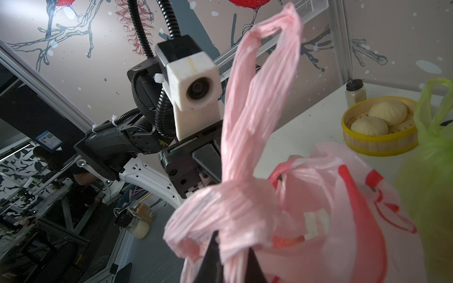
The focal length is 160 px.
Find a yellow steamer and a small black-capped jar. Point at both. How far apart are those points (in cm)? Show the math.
Yellow steamer: pixel (378, 144), depth ≈ 39.9 cm
Small black-capped jar: pixel (355, 94), depth ≈ 50.5 cm
Difference in the image plane ≈ 14.7 cm
Depth difference = 50.5 - 39.9 = 10.6 cm
Straight-line distance = √(difference in the image plane² + depth difference²) = √(14.7² + 10.6²) = 18.1 cm
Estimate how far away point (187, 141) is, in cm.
16.5
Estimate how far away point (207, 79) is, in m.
0.114
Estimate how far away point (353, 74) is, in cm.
71.7
